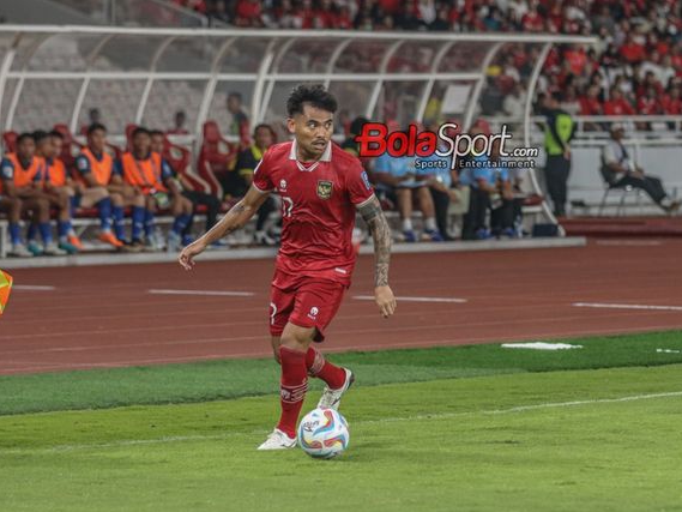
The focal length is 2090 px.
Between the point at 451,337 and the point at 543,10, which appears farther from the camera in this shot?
the point at 543,10

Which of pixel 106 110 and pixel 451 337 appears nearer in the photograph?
pixel 451 337

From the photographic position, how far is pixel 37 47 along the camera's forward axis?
29.3 meters

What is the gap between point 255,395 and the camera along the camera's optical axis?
14.4 metres

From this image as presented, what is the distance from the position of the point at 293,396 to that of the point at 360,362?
520 cm

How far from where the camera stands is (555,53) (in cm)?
4386

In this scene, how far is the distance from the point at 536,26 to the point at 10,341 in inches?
1124

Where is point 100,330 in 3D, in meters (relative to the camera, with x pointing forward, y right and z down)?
(19.46, -2.24, 0.69)

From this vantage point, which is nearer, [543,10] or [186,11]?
[186,11]

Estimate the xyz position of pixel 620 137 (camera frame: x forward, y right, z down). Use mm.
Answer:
(37979, 5063, -2151)

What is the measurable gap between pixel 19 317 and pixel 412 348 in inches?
197

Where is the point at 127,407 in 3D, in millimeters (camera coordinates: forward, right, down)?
(13716, -1398, 989)

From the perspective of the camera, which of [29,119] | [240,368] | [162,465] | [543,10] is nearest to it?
[162,465]

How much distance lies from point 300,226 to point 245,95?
67.8ft

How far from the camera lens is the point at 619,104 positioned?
137ft

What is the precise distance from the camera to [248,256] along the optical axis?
31139 mm

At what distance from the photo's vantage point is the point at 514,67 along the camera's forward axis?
3398 centimetres

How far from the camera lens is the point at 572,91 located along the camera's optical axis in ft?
135

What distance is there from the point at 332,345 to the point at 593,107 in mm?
24507

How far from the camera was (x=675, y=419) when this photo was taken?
40.5 feet

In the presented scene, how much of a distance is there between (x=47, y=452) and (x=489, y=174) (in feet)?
72.5

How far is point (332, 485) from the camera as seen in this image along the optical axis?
987cm

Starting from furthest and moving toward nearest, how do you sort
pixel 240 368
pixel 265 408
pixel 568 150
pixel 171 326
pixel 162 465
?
pixel 568 150 > pixel 171 326 > pixel 240 368 > pixel 265 408 > pixel 162 465
